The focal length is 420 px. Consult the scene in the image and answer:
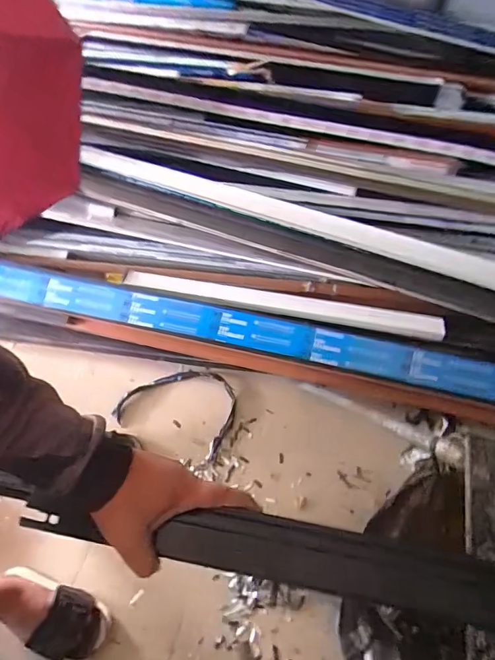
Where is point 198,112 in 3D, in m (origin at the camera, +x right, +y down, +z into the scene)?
(-0.152, -0.674, 1.296)

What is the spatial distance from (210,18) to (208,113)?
1.840 feet

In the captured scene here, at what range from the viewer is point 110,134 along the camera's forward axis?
1.306m

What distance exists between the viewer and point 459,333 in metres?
1.023

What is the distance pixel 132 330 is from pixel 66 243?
1.309 ft

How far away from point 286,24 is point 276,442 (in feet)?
4.828

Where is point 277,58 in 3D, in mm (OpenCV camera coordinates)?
(104, -941, 1450)

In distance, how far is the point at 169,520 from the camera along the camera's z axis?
0.392 m

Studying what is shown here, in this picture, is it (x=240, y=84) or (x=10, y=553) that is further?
(x=240, y=84)

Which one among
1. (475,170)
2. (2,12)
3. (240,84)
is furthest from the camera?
(240,84)

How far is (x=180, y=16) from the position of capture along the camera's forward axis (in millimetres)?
1550

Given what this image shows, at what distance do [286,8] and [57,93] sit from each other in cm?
91.4

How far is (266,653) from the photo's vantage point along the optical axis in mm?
847

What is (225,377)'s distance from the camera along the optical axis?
1111 mm

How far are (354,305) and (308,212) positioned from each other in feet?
0.922

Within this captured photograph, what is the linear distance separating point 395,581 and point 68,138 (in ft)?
4.099

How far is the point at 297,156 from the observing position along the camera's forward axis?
4.021 feet

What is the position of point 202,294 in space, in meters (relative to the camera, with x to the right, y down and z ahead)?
(-0.121, -0.094, 1.115)

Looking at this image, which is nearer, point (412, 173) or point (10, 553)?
point (10, 553)

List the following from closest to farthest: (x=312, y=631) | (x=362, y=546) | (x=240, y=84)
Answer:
(x=362, y=546)
(x=312, y=631)
(x=240, y=84)

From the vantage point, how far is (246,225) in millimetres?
1100

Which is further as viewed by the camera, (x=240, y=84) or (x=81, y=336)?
(x=240, y=84)

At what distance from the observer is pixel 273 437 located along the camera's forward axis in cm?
105.5
